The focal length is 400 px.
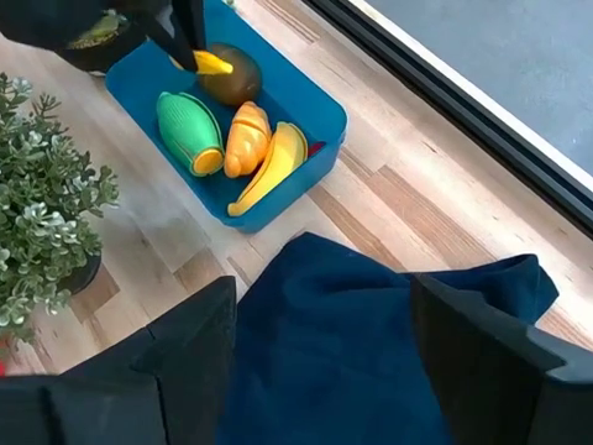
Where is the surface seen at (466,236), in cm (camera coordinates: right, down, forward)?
(13.9, 1.2, 33.0)

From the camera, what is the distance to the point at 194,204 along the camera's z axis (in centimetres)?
36.6

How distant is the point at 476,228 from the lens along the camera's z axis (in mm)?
332

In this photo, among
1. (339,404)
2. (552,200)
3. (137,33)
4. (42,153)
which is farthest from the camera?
(137,33)

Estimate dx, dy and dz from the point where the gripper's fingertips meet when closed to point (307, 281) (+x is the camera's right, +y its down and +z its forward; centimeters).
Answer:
(-0.1, 2.5, 19.2)

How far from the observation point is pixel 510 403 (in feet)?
0.213

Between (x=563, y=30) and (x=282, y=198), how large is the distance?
5.038ft

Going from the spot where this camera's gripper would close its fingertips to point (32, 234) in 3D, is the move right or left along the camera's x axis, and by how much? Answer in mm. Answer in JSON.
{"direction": "left", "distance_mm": 152}

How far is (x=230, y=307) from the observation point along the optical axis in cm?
9.4

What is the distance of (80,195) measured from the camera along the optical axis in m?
0.243

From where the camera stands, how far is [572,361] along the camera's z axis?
0.061 metres

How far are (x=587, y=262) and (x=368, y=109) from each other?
0.719 ft

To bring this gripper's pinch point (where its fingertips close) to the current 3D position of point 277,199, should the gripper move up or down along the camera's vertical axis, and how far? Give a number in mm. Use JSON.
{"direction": "up", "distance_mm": 36}

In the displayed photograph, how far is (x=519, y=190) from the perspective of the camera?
33.7 cm

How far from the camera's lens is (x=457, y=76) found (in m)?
0.369

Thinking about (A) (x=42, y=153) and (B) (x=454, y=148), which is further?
(B) (x=454, y=148)

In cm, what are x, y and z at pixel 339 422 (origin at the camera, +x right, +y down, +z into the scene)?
(3.1, 14.5, 29.1)

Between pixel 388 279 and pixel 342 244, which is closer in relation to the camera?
pixel 388 279

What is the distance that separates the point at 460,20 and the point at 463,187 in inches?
53.19

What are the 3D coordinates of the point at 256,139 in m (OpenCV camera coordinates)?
(-0.034, -0.070, 0.336)

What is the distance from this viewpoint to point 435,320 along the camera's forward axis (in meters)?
0.089

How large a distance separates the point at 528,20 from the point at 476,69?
0.278 meters

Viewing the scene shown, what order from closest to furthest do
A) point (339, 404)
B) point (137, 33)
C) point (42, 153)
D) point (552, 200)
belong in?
point (42, 153), point (339, 404), point (552, 200), point (137, 33)

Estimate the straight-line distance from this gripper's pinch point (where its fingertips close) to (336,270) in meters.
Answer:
0.201

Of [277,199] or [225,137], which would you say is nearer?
[277,199]

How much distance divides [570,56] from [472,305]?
5.349 feet

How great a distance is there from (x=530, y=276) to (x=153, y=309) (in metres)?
0.292
